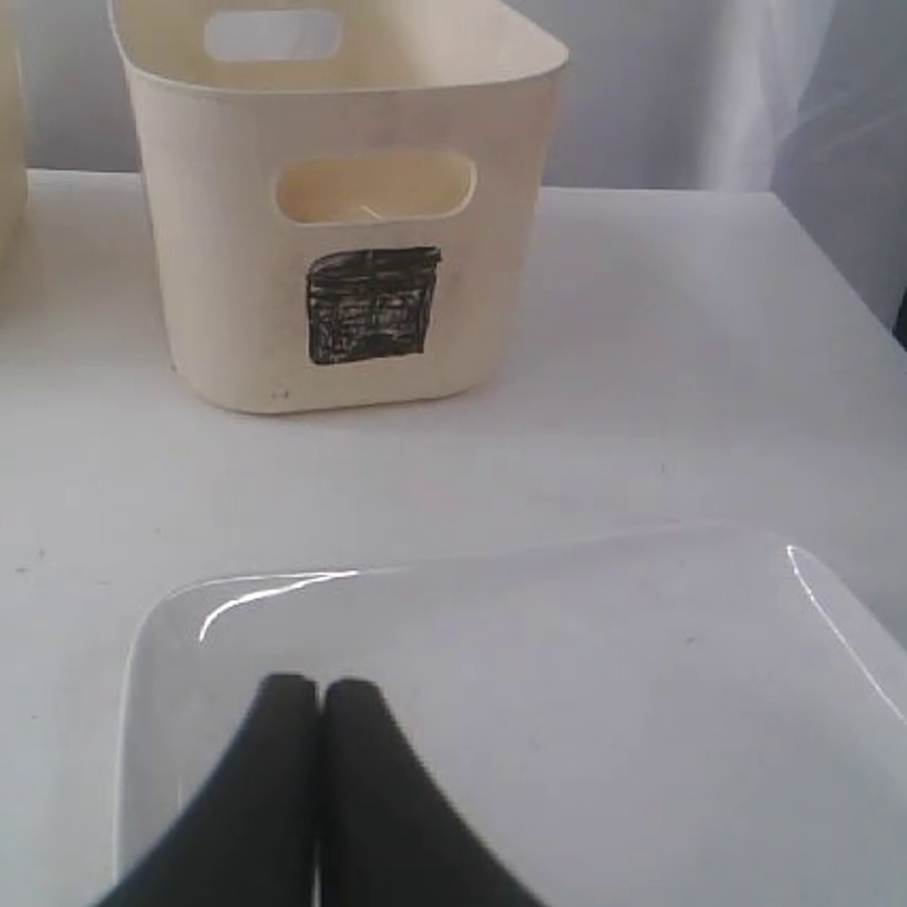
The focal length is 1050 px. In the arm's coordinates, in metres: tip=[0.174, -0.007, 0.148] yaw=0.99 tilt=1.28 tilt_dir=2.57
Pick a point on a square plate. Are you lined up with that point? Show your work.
Square plate: pixel (556, 703)
Spot straight below the gripper: below the image
Gap right in the image ≈ 0.073 m
Gap up in the image ≈ 0.150 m
Image right, in the arm's axes = (cos(yaw), sin(yaw)) = (cos(0.99), sin(0.99)) = (0.549, 0.836)
Image up, in the arm's axes = (-sin(yaw), cos(yaw)) = (-0.836, 0.549)
Move = gap right * image right + gap up * image up = 0.073 * (0.549, 0.836) + 0.150 * (-0.836, 0.549) = (-0.085, 0.143) m
Target = tip + move = (0.174, -0.007) + (-0.085, 0.143) = (0.089, 0.136) m
Length of the move = sqrt((-0.085)^2 + 0.143^2) = 0.166 m
Lined up (within 0.02 m)? 0.166 >= 0.02, so no
